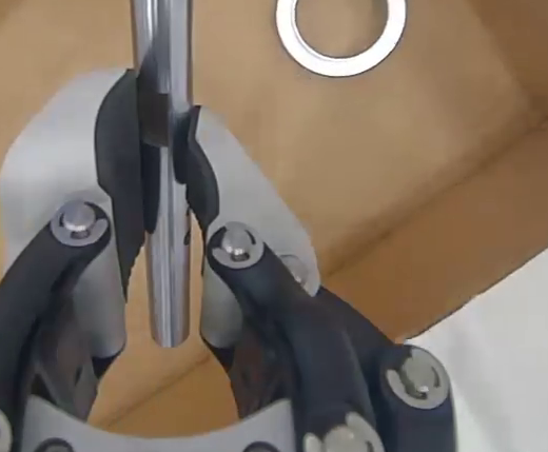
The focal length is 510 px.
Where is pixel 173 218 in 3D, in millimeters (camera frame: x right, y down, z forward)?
(-27, -1, 141)

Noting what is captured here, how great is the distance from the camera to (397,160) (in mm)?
238

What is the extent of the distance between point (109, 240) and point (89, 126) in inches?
1.04

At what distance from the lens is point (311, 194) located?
0.789ft

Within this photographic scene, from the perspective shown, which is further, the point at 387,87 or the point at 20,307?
the point at 387,87

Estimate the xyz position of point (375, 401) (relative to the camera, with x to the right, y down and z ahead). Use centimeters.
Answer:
(1.4, 2.5, 8.5)

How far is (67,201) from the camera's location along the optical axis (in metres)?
0.09

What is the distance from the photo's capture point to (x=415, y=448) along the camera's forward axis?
7.9 centimetres

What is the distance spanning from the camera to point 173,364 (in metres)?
0.26

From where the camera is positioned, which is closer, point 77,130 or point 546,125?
point 77,130

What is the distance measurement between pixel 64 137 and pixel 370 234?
0.561 feet

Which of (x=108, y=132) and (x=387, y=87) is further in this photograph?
(x=387, y=87)

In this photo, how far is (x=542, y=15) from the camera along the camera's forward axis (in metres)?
0.19

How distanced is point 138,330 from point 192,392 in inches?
1.52

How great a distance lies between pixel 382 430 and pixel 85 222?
5.4cm

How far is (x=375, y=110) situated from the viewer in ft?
0.76

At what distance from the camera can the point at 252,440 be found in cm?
7.1

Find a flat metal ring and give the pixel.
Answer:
[339,8]
